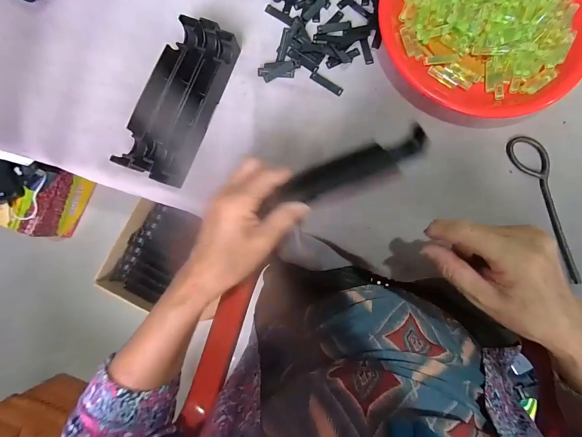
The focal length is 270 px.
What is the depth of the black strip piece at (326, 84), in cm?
35.0
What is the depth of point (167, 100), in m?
0.324
